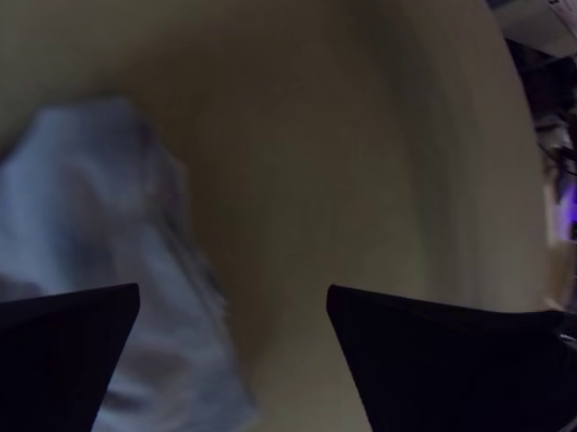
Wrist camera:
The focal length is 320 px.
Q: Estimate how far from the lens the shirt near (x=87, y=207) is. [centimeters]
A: The shirt near (x=87, y=207) sits about 16.7 cm away.
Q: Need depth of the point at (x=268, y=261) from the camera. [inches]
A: 9.1 in, roughly.
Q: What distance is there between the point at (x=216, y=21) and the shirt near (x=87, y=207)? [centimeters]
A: Roughly 17.6 cm.
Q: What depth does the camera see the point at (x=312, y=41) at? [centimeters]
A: It's 26.0 cm away.
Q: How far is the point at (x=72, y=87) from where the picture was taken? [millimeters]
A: Its depth is about 169 mm.
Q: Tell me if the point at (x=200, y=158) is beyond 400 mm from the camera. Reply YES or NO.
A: NO
